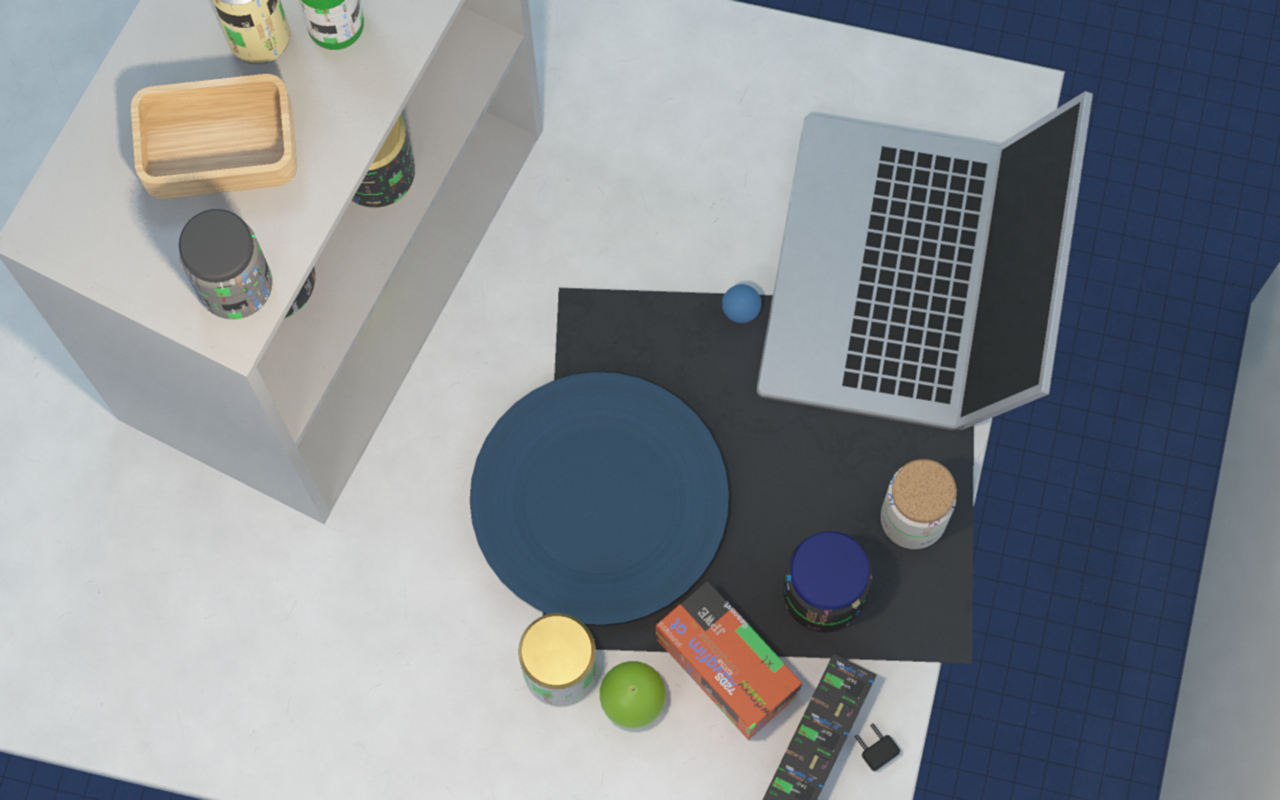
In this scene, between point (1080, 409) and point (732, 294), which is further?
point (1080, 409)

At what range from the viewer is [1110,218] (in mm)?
3540

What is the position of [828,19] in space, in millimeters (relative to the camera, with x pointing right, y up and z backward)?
(245, 494, -3615)

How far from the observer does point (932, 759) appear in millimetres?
3360

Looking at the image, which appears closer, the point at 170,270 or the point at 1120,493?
the point at 170,270

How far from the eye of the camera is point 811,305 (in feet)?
9.354

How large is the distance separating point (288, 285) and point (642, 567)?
0.624 metres

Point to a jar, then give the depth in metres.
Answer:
(826, 581), 2.671 metres

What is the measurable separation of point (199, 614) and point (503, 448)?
34.6 cm

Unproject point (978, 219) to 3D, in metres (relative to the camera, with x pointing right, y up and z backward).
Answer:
(0.349, 0.186, -2.873)

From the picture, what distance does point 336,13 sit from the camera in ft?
7.502

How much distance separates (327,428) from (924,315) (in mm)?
619

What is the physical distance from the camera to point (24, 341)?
2863 mm

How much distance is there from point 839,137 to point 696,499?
16.34 inches

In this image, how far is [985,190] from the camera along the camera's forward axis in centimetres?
288.3

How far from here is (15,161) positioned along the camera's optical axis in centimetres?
291.5

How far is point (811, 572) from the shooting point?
8.771 ft

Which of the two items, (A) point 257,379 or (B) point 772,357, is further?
(B) point 772,357
